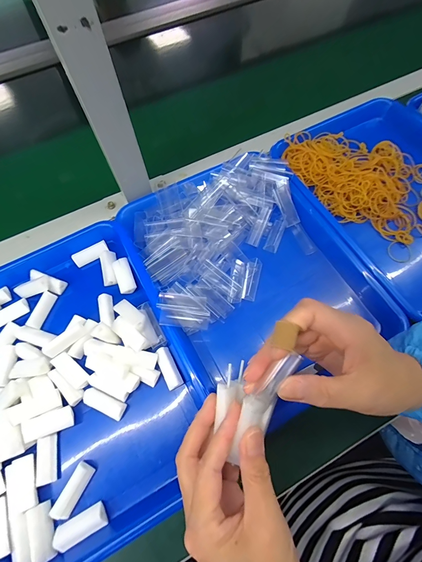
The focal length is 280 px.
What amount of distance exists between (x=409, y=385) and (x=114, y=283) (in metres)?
0.32

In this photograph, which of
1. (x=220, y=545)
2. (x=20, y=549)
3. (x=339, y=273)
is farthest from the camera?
(x=339, y=273)

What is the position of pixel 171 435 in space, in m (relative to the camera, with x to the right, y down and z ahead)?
(-0.042, 0.165, 0.298)

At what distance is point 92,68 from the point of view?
0.25 metres

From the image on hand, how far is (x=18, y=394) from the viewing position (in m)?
0.30

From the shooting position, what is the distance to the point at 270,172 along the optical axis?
1.291 ft

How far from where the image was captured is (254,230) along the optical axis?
382 mm

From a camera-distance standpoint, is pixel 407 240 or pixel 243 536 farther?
pixel 407 240

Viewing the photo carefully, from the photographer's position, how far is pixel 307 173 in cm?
40.9

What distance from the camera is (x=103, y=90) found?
0.27 meters

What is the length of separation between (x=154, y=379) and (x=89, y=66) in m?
0.31

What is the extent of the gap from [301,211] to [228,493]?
331 millimetres

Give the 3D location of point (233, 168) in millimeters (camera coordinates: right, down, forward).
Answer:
(32, -161, 400)

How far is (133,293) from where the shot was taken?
35.9 centimetres

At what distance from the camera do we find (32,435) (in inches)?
11.22

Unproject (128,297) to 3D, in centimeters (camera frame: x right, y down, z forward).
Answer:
(-10.5, 2.1, 35.8)

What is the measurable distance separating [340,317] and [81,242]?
1.100 ft

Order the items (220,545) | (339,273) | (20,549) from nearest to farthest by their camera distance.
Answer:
(220,545), (20,549), (339,273)

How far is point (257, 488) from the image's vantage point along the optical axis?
199 millimetres

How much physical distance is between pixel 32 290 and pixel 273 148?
39.1 cm

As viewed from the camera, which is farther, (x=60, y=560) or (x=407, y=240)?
(x=407, y=240)

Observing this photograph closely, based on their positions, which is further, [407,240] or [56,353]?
[407,240]

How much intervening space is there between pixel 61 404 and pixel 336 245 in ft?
1.23
